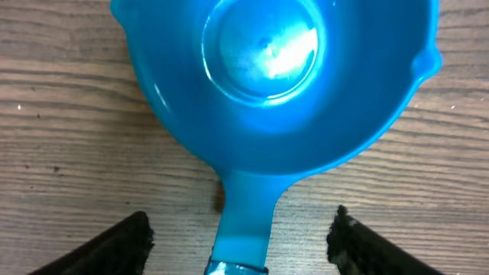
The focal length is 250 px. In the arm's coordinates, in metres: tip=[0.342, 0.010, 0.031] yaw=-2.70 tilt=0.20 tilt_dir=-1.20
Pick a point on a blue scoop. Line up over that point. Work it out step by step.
Blue scoop: at (280, 79)
Spot straight below the gripper: (242, 225)
Gap right in the image ≈ 0.017 m
Gap up in the image ≈ 0.054 m
Image right, in the arm's axes = (cos(yaw), sin(yaw)) = (cos(-2.70), sin(-2.70)) = (-0.904, -0.427)
Image up, in the arm's axes = (-sin(yaw), cos(yaw)) = (0.427, -0.904)
Move = gap right * image right + gap up * image up = 0.017 * (-0.904, -0.427) + 0.054 * (0.427, -0.904) = (0.008, -0.056) m
Goal = tip + move = (0.342, 0.010) + (0.008, -0.056) = (0.350, -0.046) m
Distance to move = sqrt(0.008^2 + (-0.056)^2) = 0.057 m
Lined up already (within 0.02 m)? 0.057 >= 0.02, so no
